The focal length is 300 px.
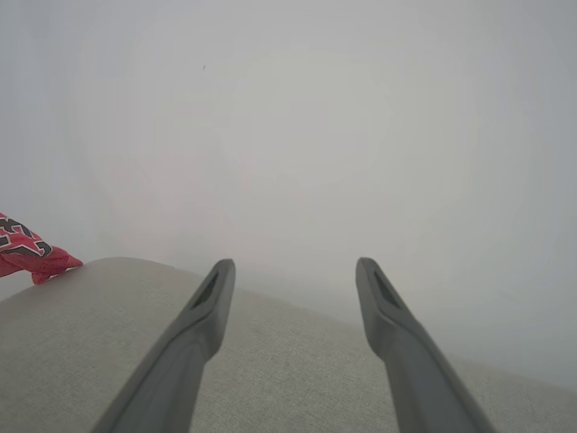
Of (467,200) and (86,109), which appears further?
(86,109)

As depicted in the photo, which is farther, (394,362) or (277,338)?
(277,338)

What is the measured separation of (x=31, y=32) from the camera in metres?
0.706

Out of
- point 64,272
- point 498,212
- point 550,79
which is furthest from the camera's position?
point 64,272

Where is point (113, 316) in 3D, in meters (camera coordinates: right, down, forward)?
(-0.245, 0.140, 0.419)

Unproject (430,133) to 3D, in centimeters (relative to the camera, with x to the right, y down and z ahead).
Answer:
(18.6, -10.9, 39.2)

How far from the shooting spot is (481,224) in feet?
1.306

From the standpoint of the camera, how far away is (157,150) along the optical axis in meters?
0.639

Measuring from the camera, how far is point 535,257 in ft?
1.249

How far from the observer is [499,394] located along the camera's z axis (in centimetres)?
31.1

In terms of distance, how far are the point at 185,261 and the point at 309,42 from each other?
539 millimetres

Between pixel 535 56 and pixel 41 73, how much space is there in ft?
3.387

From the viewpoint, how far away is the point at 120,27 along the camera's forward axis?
1.904ft

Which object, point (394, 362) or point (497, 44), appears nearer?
point (394, 362)

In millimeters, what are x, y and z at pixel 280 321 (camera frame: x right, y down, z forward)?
(-10, 144, 411)

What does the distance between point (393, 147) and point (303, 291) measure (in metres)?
0.310

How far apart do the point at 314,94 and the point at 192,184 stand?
1.051 feet

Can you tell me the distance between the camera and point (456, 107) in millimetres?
369

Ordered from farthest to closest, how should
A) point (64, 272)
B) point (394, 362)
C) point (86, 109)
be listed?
point (86, 109)
point (64, 272)
point (394, 362)

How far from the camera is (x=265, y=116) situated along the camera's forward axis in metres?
0.494

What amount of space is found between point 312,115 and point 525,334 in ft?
1.448

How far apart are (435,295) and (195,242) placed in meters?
0.491

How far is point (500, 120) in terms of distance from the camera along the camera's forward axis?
0.352m
